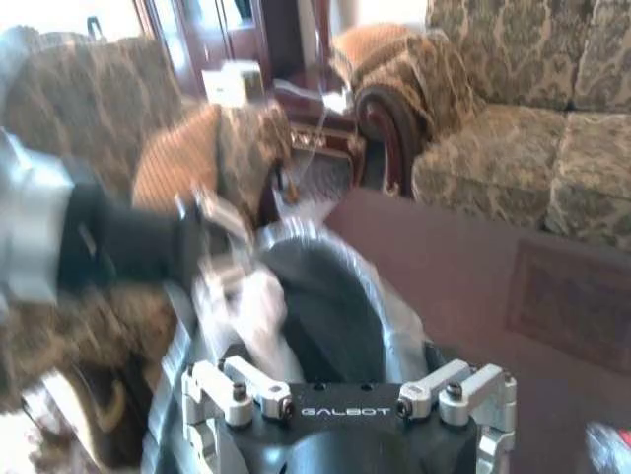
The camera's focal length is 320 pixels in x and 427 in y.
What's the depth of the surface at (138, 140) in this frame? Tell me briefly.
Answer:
About 5.0 ft from the camera.
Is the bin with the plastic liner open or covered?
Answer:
The bin is open at the top.
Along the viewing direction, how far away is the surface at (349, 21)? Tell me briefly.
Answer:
Approximately 7.8 ft.
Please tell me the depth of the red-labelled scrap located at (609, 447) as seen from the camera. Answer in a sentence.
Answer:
The red-labelled scrap located at (609, 447) sits about 1.8 ft away.
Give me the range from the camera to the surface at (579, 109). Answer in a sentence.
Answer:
The depth is 4.8 ft.
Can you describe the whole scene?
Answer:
A robot's gripper is at the bottom of the view, and a blurred robot arm reaches in from the left over an open bin with a plastic liner. A dark reddish-brown table is on the right, with a clear and red scrap near its edge. Patterned upholstered seats with cushions and dark wooden furniture fill the background.
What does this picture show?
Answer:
It shows a robot gripper in a living room, with a lined bin, a dark reddish-brown table and patterned sofas in view.
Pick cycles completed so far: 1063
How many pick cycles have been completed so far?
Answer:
1063 pick cycles
